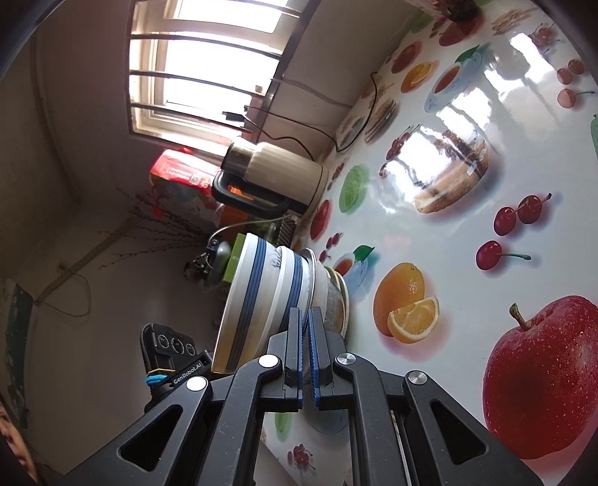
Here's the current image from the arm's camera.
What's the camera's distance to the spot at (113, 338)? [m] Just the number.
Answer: 0.866
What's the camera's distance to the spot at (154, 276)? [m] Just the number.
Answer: 1.098
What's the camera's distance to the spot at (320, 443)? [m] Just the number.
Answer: 0.195
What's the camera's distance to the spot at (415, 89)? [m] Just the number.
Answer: 0.233
